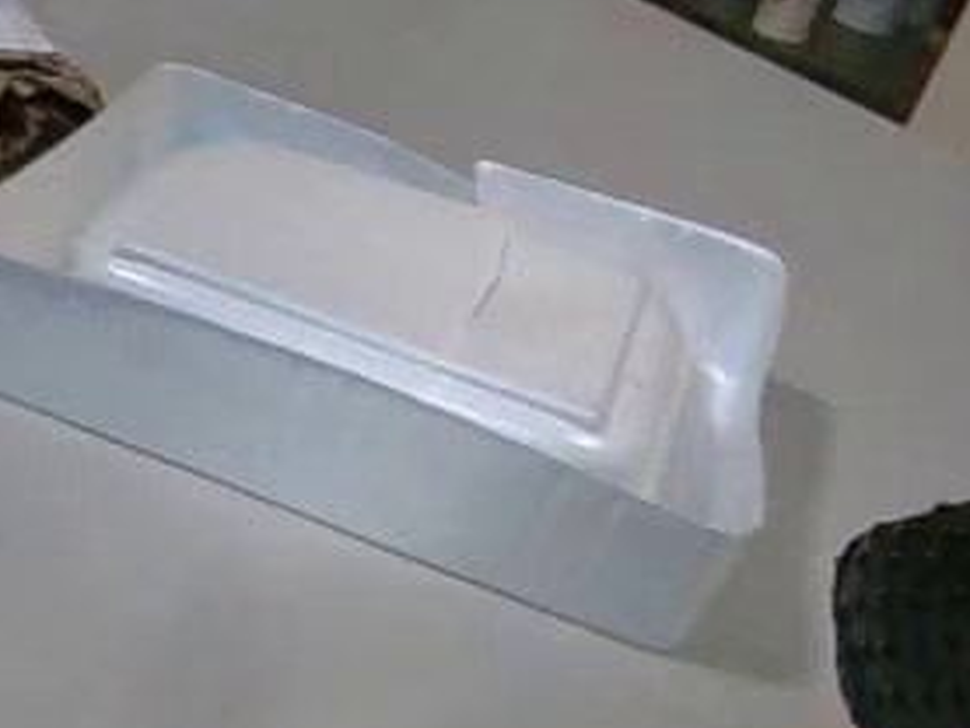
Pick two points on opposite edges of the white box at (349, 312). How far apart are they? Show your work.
Real size ≈ 15.1 cm
Edge pixels: (10, 184), (762, 470)
Apparent size = √((762 − 10)² + (470 − 184)²) = 805 px
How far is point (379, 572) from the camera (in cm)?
25.4
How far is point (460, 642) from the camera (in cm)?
24.3
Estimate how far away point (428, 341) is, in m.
0.257
